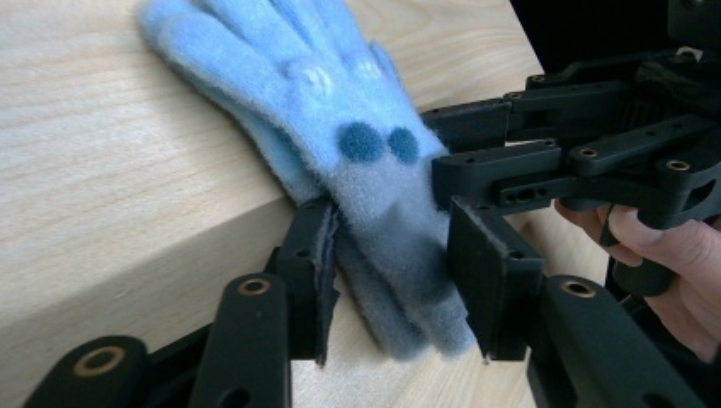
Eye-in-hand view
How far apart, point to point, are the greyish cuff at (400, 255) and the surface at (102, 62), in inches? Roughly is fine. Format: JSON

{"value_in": 3}

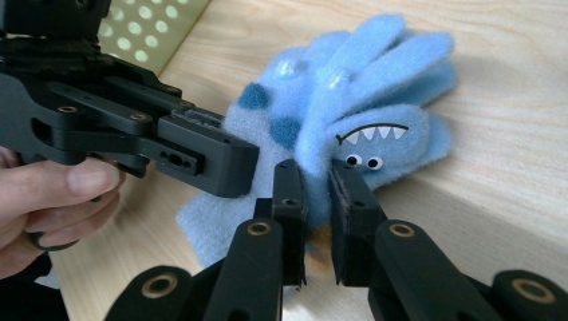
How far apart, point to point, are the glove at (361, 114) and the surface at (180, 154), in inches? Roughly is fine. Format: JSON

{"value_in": 3}

